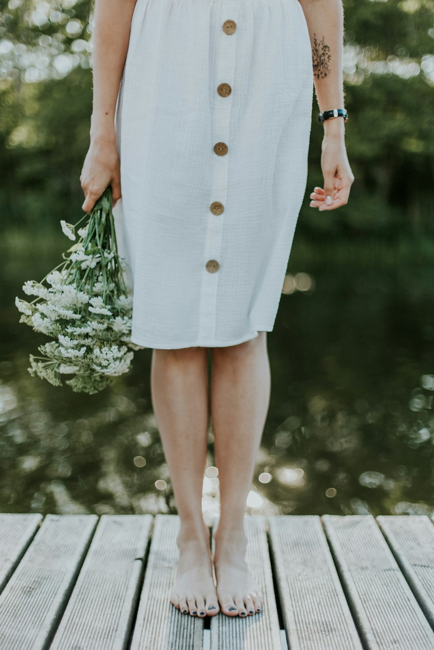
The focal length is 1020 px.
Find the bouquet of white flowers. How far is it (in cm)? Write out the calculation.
Location: (83, 308)
Edges: (73, 390), (109, 187)
Size in pixels = √((109 - 73)² + (390 - 187)²) = 206 px
True size ≈ 35.0 cm
Distance = focal length × true size / size in pixels = 1020 × 35.0 / 206 = 173.3 cm
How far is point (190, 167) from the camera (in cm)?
163.8
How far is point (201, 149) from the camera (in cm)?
163.6
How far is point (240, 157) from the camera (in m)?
1.648
